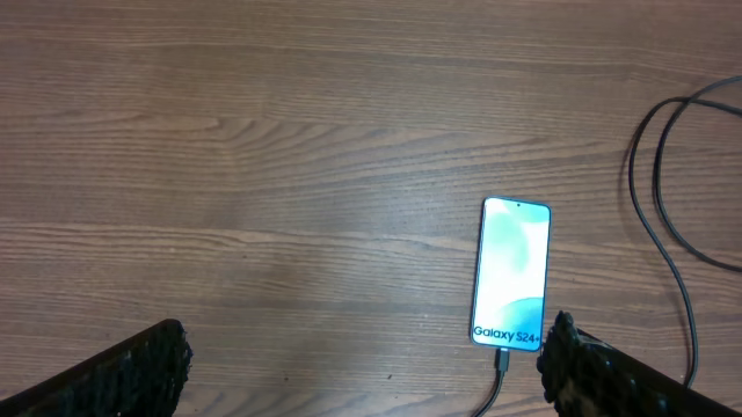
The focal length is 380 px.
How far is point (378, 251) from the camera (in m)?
0.402
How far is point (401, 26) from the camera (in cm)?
44.6
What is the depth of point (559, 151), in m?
0.436
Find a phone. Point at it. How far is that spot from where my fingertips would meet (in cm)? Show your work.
Where the fingertips would meet: pixel (368, 342), depth ≈ 9.5 cm
Phone: pixel (508, 306), depth ≈ 39.6 cm
Forward = object depth - fingertip depth = 39.6 - 9.5 = 30.1 cm
Right of the fingertips ≈ 14.5 cm
Down from the fingertips ≈ 6.9 cm
Straight-line distance = sqrt(forward^2 + right^2 + down^2) = sqrt(30.1^2 + 14.5^2 + 6.9^2) = 34.1 cm
